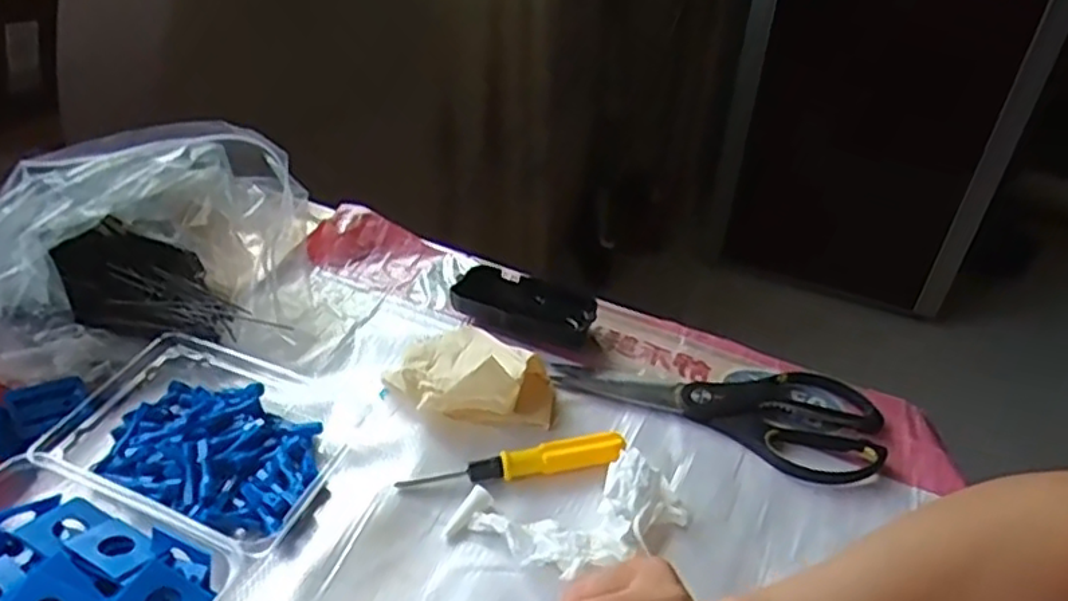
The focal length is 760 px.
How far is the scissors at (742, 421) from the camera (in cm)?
53.3
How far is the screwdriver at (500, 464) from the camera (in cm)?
47.4
